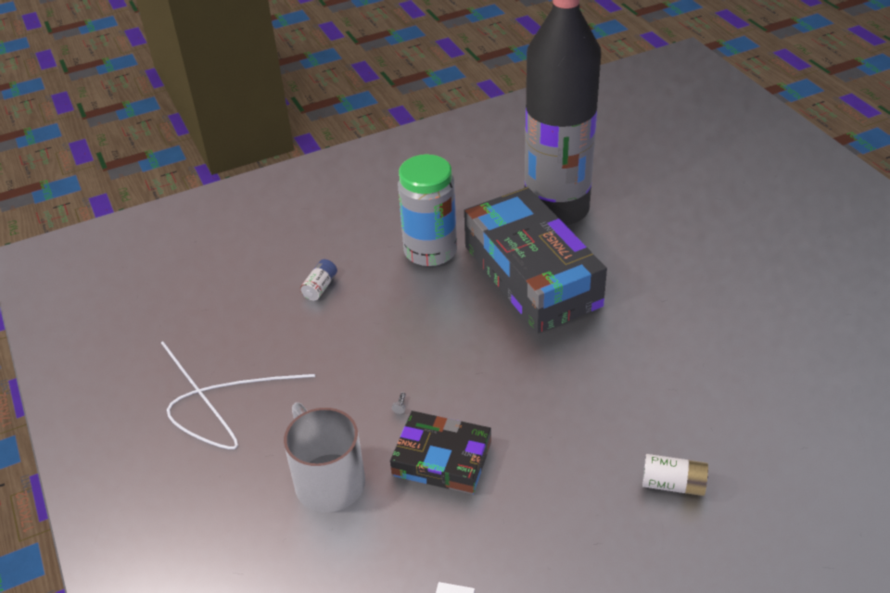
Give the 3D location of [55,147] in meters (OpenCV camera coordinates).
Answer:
(-1.184, -0.452, 3.049)

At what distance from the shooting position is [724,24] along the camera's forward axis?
342.4cm

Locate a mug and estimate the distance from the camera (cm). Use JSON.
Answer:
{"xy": [323, 446], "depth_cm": 104.5}

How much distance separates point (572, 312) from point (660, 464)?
0.248 metres

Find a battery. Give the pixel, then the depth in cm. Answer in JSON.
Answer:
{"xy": [675, 474], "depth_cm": 98.8}

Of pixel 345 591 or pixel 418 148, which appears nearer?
pixel 345 591

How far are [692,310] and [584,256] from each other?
14.6 cm

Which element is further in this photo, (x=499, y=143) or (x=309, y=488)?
(x=499, y=143)

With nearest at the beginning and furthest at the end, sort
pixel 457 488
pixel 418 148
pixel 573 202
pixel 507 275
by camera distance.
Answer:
pixel 457 488 → pixel 507 275 → pixel 573 202 → pixel 418 148

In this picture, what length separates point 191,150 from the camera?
3.009 meters

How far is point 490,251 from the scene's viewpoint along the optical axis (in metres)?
1.219

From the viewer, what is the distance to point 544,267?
45.94 inches

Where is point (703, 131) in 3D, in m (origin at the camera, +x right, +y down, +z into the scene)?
(0.376, -0.241, 1.461)

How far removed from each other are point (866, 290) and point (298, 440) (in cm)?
70.0

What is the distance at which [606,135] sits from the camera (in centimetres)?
146.2

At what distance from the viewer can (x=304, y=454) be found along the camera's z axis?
1.036 meters

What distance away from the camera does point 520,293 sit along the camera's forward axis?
3.872 ft

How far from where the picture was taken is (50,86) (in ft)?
10.856

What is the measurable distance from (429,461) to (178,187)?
206.4cm
